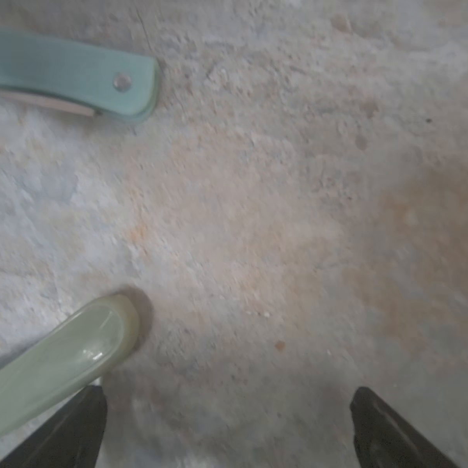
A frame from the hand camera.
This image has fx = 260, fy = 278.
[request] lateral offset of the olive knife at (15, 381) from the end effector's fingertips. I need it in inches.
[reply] For the olive knife at (15, 381): 3in left.
